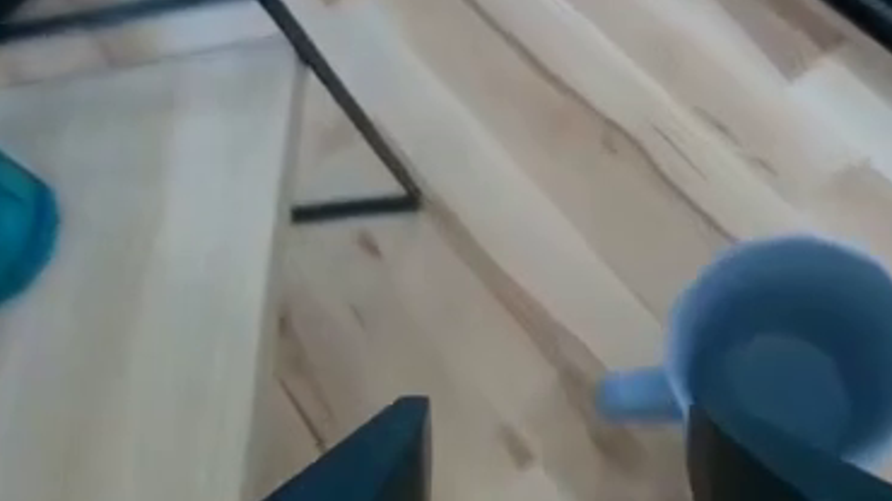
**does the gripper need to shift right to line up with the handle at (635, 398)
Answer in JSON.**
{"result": true}

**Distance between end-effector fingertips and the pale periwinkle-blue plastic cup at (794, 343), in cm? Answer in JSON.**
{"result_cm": 28}

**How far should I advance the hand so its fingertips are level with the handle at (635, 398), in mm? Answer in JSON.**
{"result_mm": 168}

